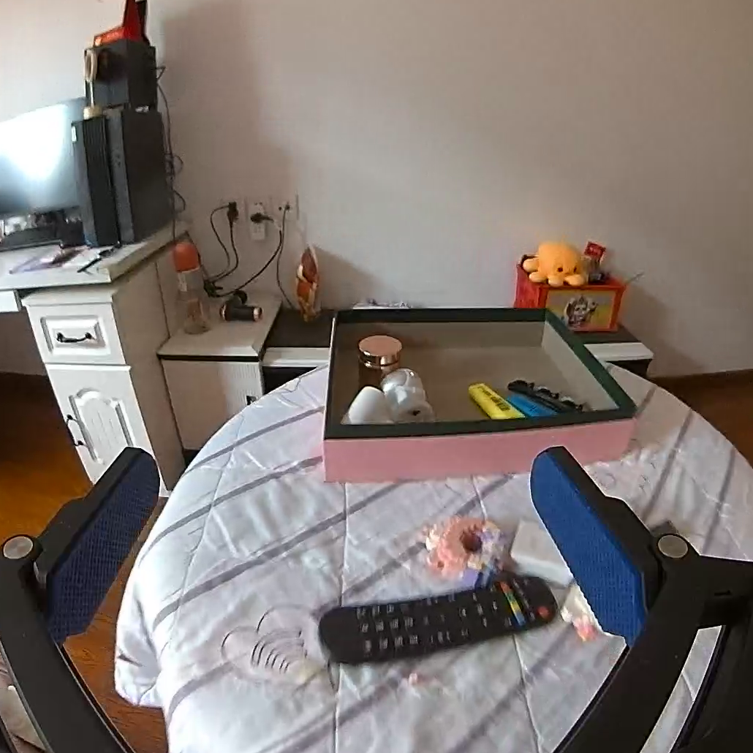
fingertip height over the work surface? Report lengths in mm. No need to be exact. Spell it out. One hundred seventy-eight millimetres
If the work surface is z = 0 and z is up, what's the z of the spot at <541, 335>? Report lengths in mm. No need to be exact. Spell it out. Sixteen millimetres
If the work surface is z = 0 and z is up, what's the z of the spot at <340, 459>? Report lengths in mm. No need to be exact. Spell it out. Twenty-one millimetres
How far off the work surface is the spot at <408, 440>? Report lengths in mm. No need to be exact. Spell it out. Thirty-nine millimetres
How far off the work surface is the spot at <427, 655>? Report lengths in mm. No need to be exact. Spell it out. Zero millimetres
